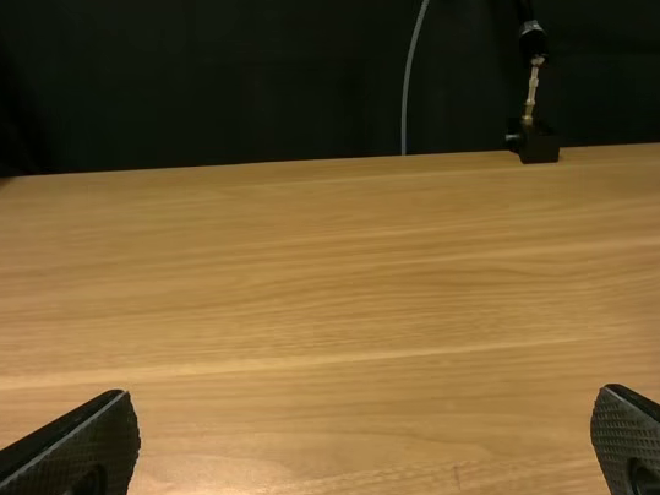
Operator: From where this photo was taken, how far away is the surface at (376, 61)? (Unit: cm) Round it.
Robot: Somewhere near 64 centimeters.
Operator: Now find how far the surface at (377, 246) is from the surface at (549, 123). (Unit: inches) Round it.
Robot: Just about 17 inches.
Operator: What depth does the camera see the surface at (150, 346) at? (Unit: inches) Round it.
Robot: Roughly 13 inches.
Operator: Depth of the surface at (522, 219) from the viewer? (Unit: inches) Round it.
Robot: That's 18 inches.
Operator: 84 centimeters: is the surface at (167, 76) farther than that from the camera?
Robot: No
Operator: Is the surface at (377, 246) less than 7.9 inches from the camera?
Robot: No
